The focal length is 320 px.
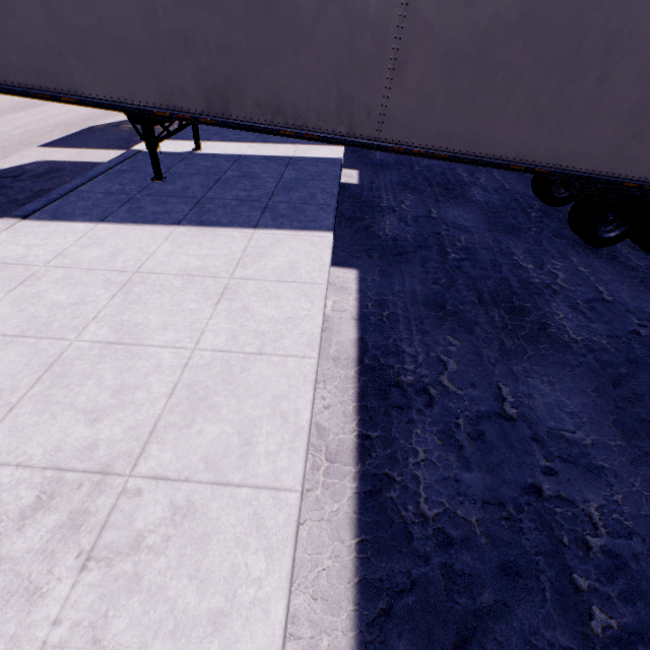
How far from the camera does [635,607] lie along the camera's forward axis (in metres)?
2.39

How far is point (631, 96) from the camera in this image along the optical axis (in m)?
5.03

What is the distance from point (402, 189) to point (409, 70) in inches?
132

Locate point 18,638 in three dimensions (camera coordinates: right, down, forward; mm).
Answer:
(-1625, 1663, 1725)

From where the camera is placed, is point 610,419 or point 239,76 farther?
point 239,76

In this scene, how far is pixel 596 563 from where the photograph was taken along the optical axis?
2580 mm

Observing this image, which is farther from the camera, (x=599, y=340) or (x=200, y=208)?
(x=200, y=208)

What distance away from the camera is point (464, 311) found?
189 inches

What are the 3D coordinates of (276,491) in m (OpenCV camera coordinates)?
(-0.34, 1.17, 2.30)

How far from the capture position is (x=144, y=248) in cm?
468

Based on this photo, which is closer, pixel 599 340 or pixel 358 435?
pixel 358 435

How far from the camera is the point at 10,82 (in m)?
5.54

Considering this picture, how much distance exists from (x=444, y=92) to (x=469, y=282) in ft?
9.99

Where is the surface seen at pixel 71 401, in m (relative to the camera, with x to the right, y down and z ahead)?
(-2.18, 0.66, 2.79)

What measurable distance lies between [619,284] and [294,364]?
20.4 feet

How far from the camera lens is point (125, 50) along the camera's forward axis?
202 inches

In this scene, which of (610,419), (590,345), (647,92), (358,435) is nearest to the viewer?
(358,435)

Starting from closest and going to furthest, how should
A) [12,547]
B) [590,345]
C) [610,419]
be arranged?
[12,547] < [610,419] < [590,345]

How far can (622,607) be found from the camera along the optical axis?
2.38 metres

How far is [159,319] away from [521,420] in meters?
4.08

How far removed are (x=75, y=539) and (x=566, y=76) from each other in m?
7.86

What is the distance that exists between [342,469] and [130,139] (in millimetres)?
11489

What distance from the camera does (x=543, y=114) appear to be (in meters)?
5.26
